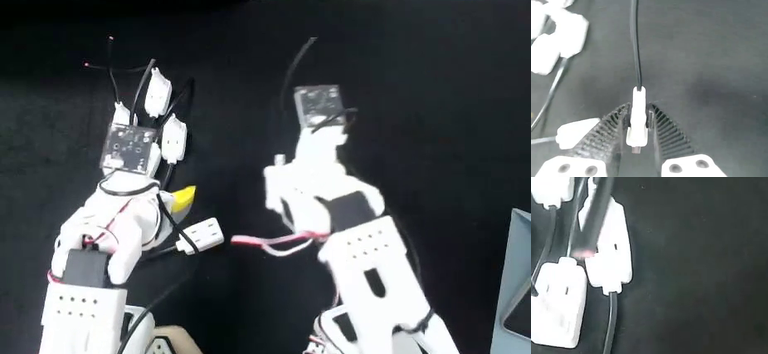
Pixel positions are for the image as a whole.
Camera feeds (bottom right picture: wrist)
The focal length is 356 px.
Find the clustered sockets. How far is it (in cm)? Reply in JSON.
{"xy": [556, 299], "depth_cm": 21.1}
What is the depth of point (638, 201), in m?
0.251
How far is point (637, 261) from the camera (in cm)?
23.7
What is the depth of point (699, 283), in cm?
22.9
